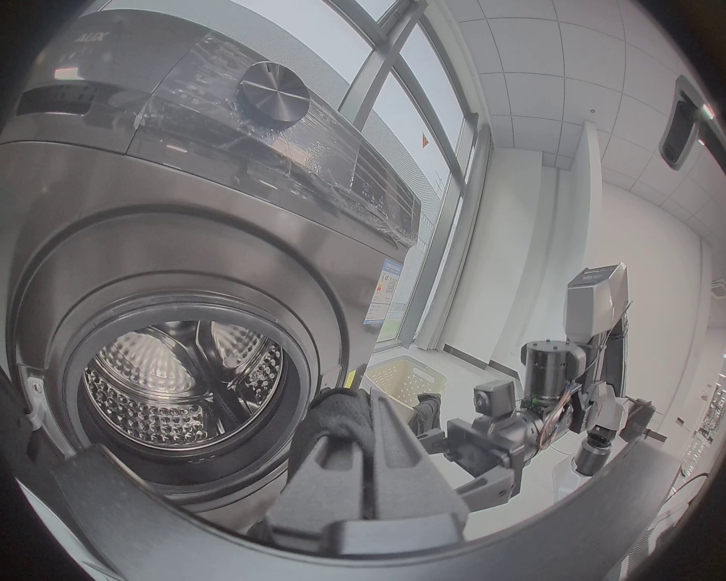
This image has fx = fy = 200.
**Question:** What's the depth of the surface at column 243, row 143 in this frame? I need it in metres. Answer in a sentence.
**Answer:** The depth is 0.11 m.

**Question:** What's the depth of the surface at column 437, row 310 in this frame? I need it in metres. Answer in a sentence.
**Answer:** The depth is 2.06 m.

**Question:** What's the depth of the surface at column 359, row 366 in this frame? I need it in metres. Answer in a sentence.
**Answer:** The depth is 0.36 m.

**Question:** What's the depth of the surface at column 465, row 271 in this frame? I need it in metres. Answer in a sentence.
**Answer:** The depth is 2.20 m.

**Question:** What's the depth of the surface at column 512, row 206 in this frame? I need it in metres. Answer in a sentence.
**Answer:** The depth is 1.90 m.

